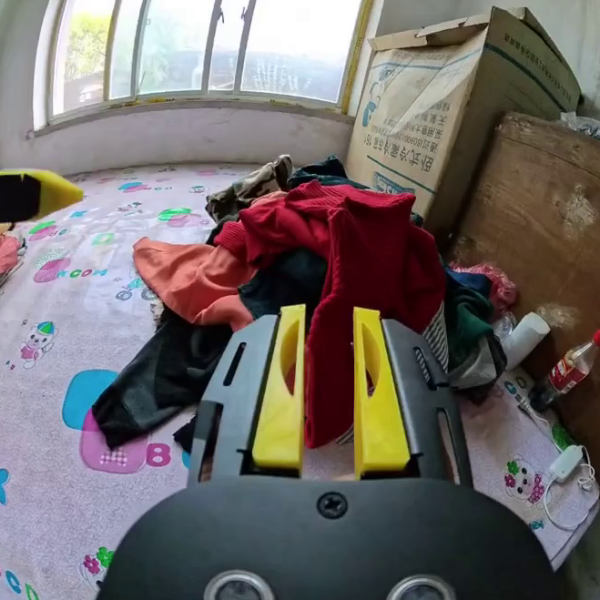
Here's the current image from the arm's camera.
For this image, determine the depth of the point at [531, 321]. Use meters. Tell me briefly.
I'd estimate 0.567 m.
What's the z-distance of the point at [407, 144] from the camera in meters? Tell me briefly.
Around 1.028 m.
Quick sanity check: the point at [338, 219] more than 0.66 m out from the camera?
no
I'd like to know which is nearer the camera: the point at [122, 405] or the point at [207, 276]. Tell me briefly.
It looks like the point at [122, 405] is nearer.
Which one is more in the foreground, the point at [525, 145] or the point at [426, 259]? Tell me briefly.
Closer: the point at [426, 259]
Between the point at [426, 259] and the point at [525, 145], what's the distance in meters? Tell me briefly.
Around 0.704 m.
